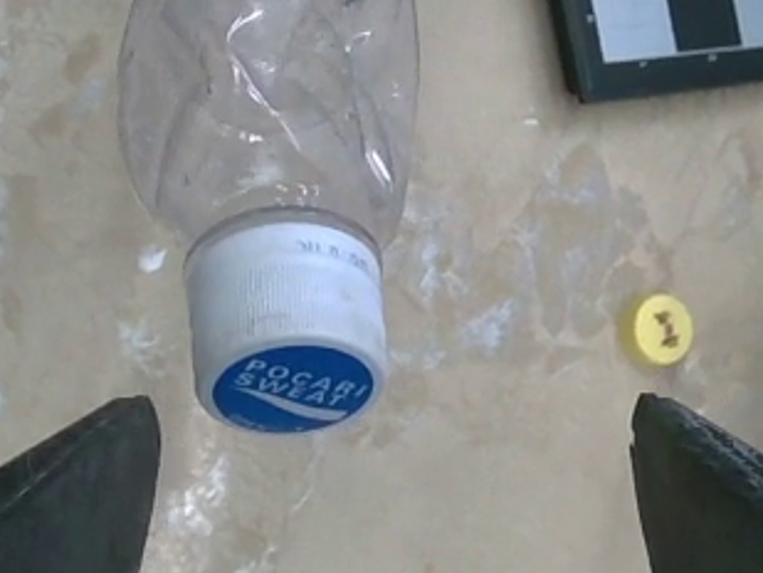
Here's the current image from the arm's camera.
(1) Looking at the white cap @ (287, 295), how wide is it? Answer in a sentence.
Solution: I'd estimate 28 mm.
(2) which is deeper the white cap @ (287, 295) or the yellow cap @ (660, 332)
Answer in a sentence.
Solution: The yellow cap lies farther out.
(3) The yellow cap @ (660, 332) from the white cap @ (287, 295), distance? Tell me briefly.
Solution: Straight line: 285 mm.
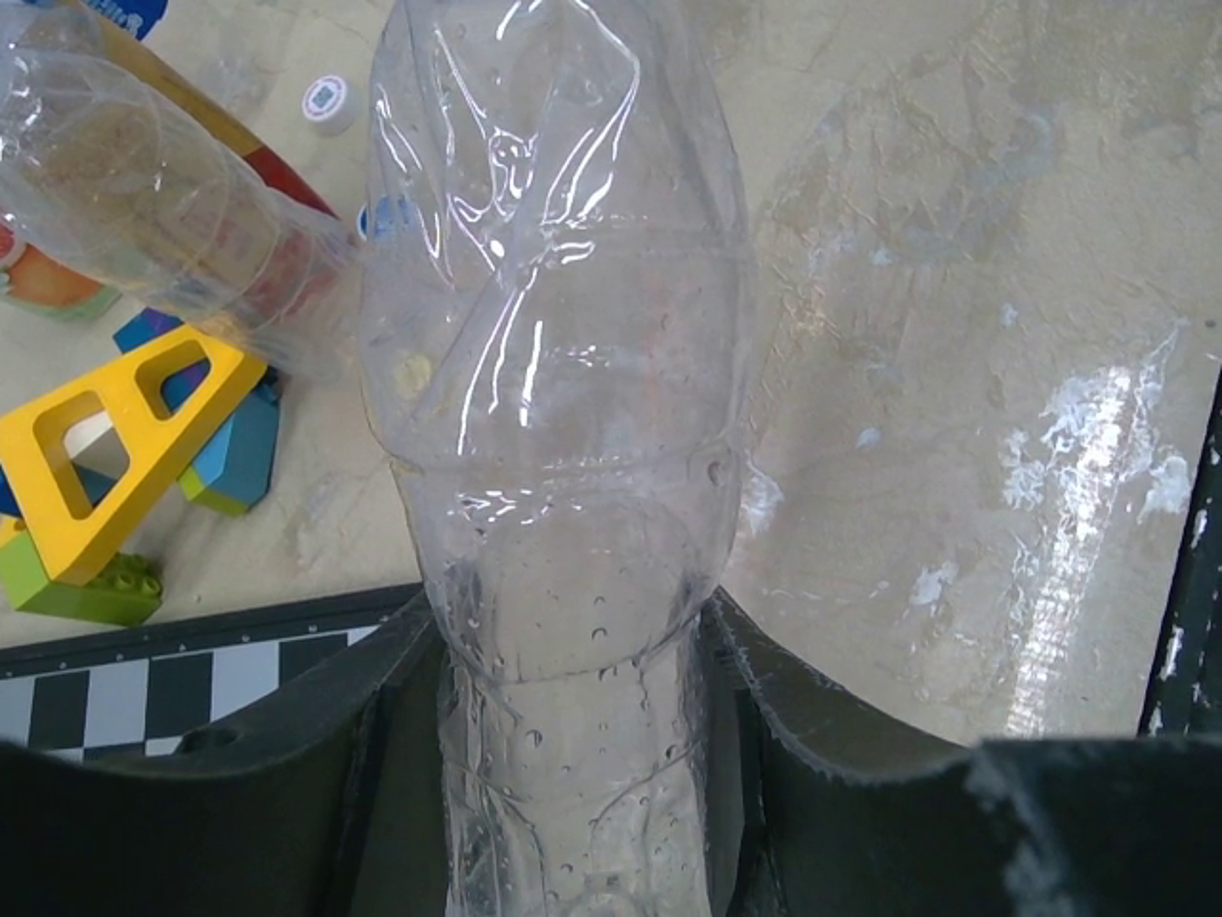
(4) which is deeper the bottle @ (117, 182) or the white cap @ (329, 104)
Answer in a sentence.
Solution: The white cap lies farther out.
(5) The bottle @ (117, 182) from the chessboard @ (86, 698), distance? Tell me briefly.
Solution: Straight line: 251 mm.
